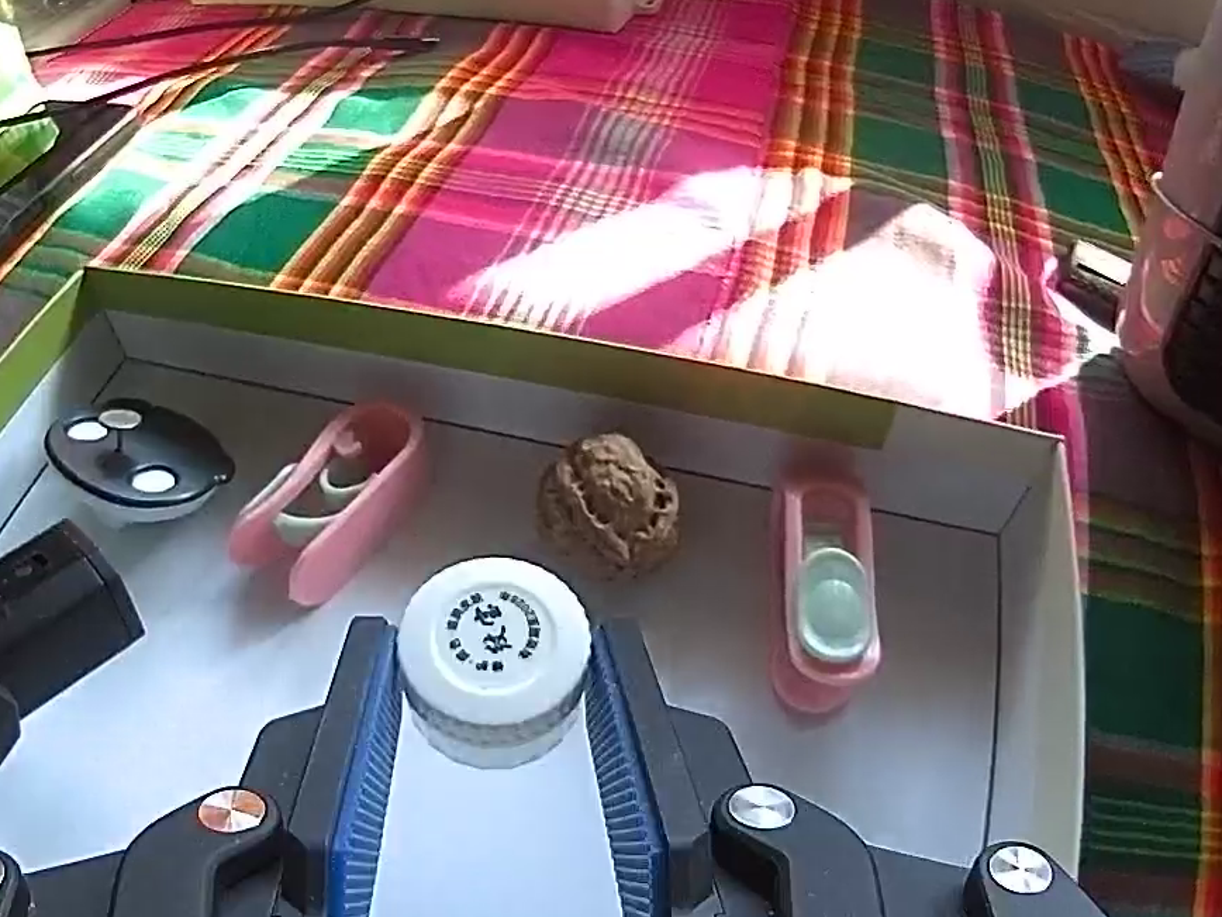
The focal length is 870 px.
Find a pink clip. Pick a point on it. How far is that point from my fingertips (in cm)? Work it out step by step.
Where the fingertips would meet: at (490, 665), depth ≈ 12.9 cm
Pink clip: at (368, 457), depth ≈ 19.1 cm
Forward = object depth − fingertip depth = 19.1 − 12.9 = 6.2 cm
Right of the fingertips ≈ -2.7 cm
Down from the fingertips ≈ -3.0 cm
Straight-line distance = √(forward² + right² + down²) = √(6.2² + (-2.7)² + (-3.0)²) = 7.4 cm
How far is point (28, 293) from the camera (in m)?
0.27
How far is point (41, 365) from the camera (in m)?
0.21
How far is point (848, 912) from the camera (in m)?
0.06
